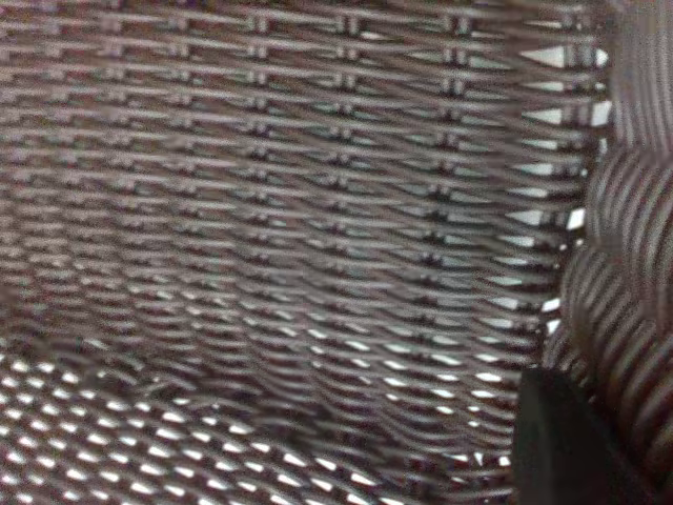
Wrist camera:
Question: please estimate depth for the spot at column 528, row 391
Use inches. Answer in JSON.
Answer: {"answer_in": 4.6}

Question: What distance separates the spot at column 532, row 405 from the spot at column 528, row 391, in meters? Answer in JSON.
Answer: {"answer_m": 0.004}

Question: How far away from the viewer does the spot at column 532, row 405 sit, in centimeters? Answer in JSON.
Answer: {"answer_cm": 11.3}

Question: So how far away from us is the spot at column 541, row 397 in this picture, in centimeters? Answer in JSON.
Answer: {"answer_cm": 11.2}

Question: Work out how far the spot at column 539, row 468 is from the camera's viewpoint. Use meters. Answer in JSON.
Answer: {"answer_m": 0.096}

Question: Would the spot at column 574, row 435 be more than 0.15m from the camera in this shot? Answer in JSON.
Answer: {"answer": false}

